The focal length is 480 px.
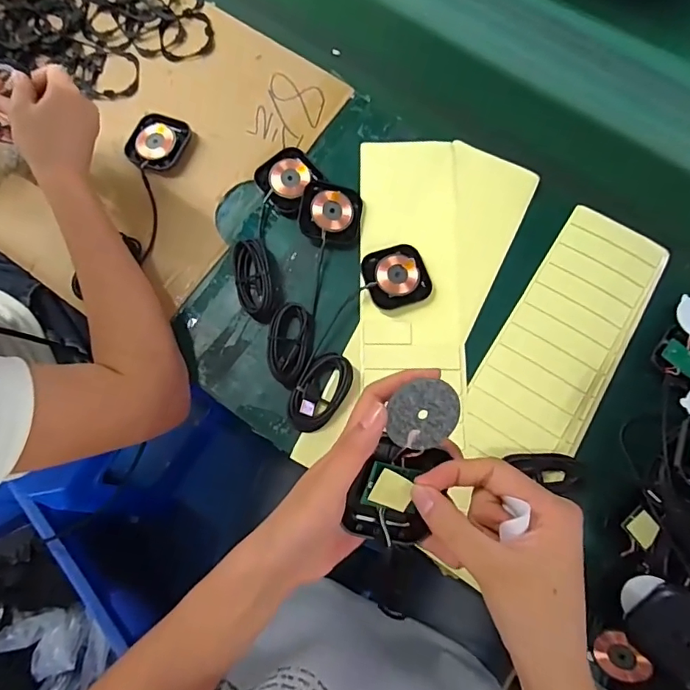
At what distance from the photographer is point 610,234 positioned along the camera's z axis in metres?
0.47

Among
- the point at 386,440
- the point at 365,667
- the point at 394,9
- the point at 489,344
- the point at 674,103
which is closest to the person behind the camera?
the point at 386,440

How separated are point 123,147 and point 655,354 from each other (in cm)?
55.2

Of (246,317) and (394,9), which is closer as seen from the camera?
(246,317)

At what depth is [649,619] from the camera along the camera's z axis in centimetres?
36.8

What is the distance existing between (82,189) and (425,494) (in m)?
0.36

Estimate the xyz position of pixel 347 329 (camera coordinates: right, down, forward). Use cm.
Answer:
(0.2, -1.4, 45.9)

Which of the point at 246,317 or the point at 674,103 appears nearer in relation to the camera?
the point at 246,317

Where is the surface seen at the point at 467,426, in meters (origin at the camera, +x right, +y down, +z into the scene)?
(0.110, 0.073, 0.434)

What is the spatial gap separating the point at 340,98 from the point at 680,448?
0.45 m

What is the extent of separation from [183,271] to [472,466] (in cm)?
34.2

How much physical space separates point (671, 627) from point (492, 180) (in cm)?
40.9

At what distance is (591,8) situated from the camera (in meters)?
0.64

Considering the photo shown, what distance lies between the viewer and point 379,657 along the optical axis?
0.41m

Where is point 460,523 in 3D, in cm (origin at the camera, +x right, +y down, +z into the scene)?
(5.9, 9.1, 24.8)

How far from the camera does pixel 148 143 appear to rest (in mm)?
496

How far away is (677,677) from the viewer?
36.1 cm

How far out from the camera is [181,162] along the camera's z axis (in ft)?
1.64

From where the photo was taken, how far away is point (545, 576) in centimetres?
23.5

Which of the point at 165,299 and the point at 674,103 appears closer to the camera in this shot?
the point at 165,299

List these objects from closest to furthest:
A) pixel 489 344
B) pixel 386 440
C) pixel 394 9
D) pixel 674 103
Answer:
pixel 386 440
pixel 489 344
pixel 674 103
pixel 394 9

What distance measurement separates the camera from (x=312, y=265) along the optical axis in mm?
476
